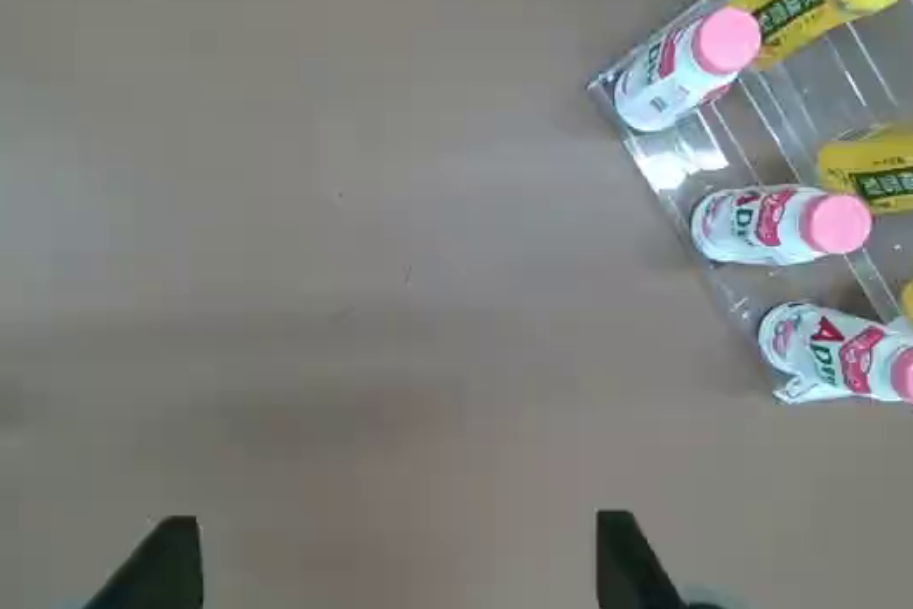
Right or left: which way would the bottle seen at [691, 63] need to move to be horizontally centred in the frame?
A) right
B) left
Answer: B
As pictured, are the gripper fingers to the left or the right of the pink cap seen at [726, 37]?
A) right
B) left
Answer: B
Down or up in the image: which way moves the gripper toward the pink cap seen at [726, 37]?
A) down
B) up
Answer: B
